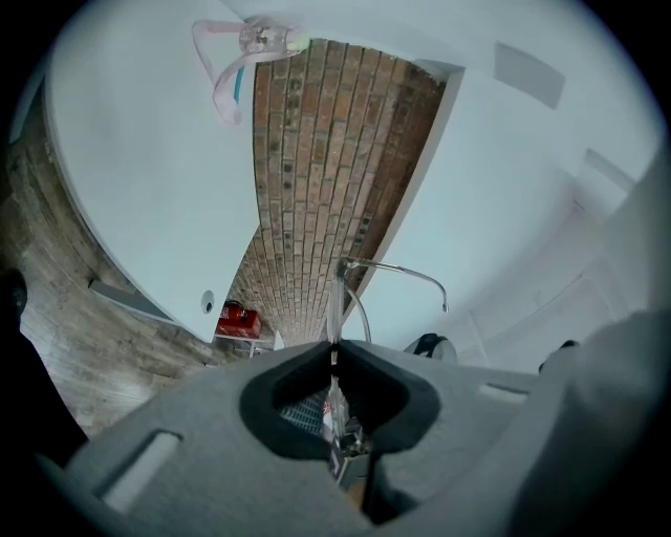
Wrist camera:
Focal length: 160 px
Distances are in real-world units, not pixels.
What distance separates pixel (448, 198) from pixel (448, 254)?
40.7 cm
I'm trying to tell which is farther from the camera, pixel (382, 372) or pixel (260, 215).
pixel (260, 215)
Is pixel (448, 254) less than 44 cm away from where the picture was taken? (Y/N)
N
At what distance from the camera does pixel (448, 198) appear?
57.2 cm
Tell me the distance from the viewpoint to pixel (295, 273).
114.2 cm
